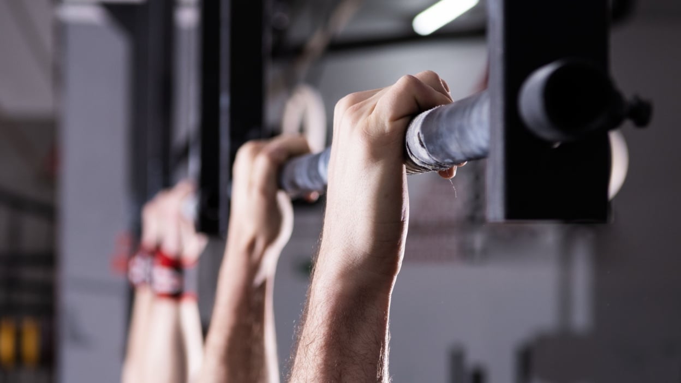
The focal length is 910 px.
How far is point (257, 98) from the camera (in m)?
1.04
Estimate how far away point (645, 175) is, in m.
1.96
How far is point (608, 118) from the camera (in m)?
0.39
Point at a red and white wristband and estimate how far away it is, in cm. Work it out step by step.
Pixel: (173, 278)
Opposite edges: (153, 264), (196, 295)
Span in the image = sqrt((196 - 153)**2 + (295 - 264)**2) = 53 px
Real span ~ 8.5 cm
Depth = focal length * real span / span in the image = 910 * 8.5 / 53 = 145.9 cm
